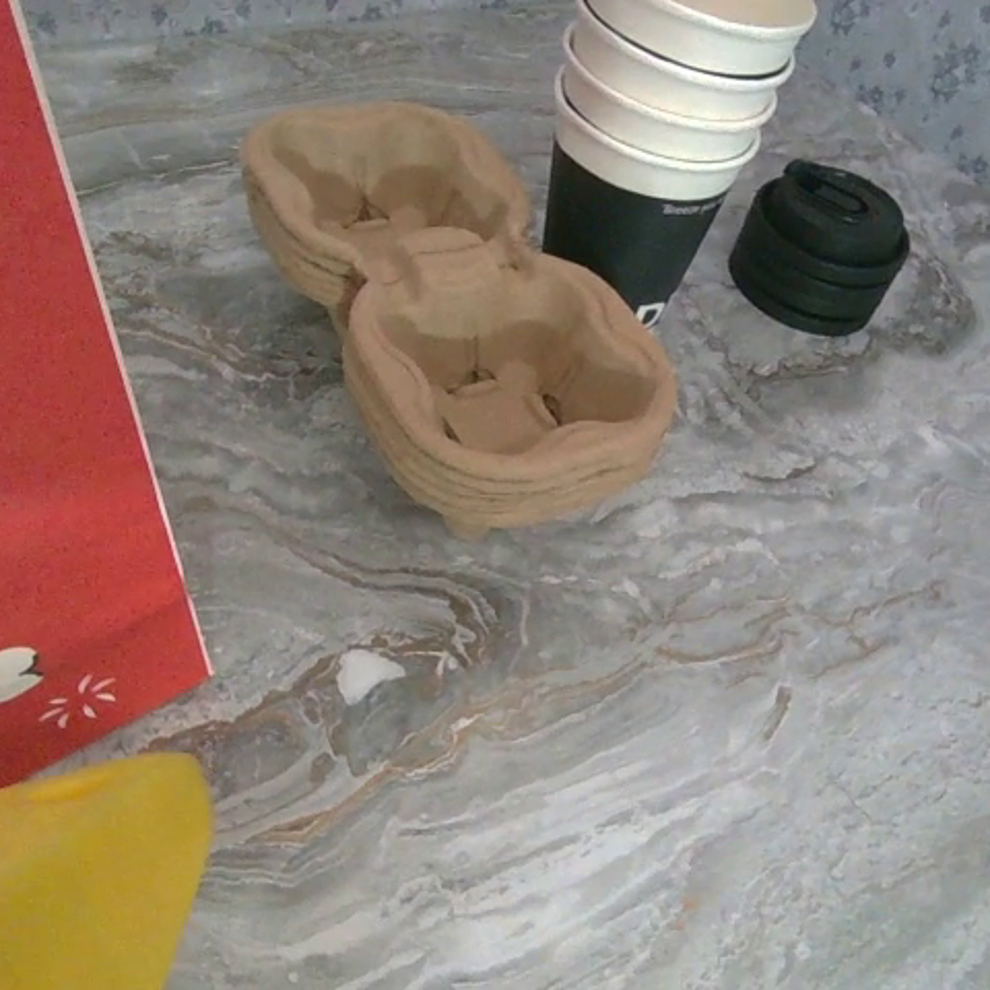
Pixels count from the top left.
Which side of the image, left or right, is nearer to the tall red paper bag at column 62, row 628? left
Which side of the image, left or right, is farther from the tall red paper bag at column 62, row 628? right
